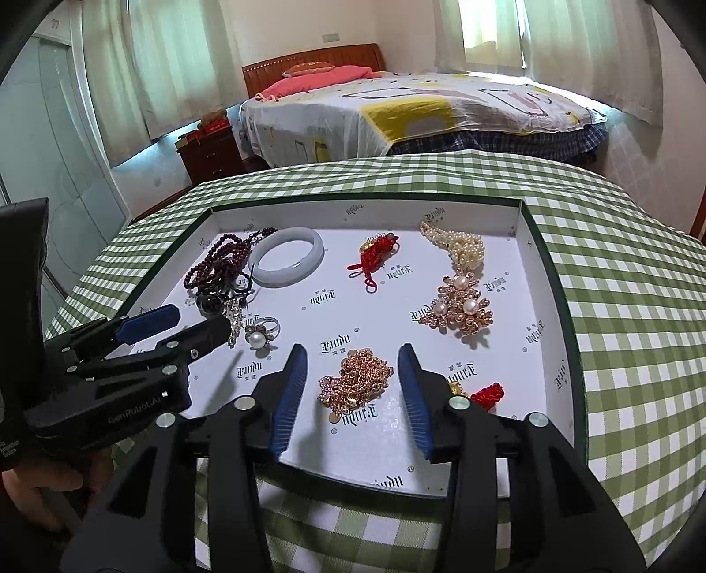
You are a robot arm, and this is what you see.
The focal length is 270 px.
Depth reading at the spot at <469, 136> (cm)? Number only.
52.5
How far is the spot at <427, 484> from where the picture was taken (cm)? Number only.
9.9
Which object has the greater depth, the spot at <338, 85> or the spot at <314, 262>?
spot at <338, 85>
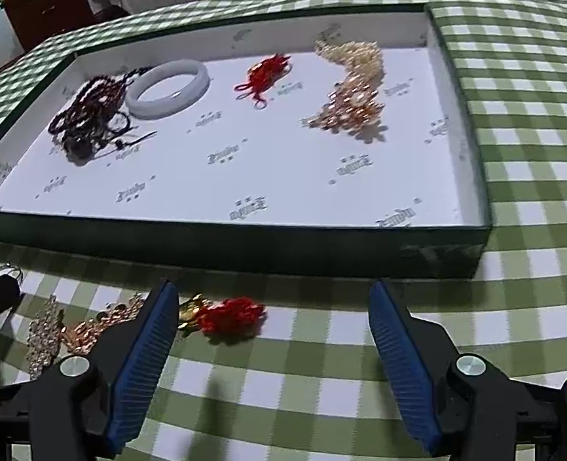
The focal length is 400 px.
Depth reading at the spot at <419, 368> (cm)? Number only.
8.1
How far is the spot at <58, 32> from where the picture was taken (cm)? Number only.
173.9
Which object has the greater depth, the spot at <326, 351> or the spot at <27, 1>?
spot at <27, 1>
